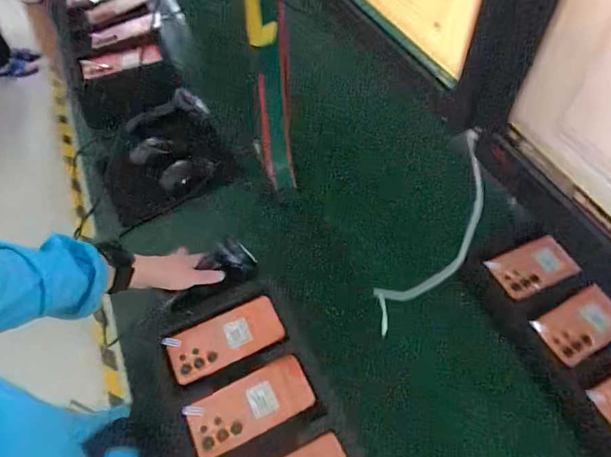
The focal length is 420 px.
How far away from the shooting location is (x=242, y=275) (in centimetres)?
67.1

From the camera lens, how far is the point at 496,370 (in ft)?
1.997

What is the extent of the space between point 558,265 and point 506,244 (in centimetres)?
8.4

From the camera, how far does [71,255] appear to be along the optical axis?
1.589ft

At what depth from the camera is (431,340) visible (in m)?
0.628

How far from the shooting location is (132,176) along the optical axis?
0.852m

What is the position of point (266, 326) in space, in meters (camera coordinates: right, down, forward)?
(-0.060, 0.152, 0.646)

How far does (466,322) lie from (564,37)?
0.513 m

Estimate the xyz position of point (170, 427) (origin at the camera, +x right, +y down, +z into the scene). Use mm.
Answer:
(-183, 270, 567)

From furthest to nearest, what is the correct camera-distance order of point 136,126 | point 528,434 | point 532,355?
point 136,126, point 532,355, point 528,434

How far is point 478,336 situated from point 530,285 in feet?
0.456

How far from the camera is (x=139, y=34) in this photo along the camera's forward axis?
964 millimetres

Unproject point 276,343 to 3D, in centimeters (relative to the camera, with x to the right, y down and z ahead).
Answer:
(-4.4, 17.5, 63.3)

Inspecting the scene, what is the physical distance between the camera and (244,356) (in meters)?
0.621

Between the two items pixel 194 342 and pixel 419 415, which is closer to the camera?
pixel 419 415

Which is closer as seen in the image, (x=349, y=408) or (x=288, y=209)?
(x=349, y=408)

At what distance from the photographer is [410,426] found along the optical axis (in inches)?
21.92

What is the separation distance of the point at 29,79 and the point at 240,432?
2245 millimetres

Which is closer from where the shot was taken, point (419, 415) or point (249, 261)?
point (419, 415)

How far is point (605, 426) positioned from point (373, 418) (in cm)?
32.0

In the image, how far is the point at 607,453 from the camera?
21.90 inches

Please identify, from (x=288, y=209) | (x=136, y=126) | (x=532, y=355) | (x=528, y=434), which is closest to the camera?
(x=528, y=434)

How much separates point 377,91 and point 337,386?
41.7cm
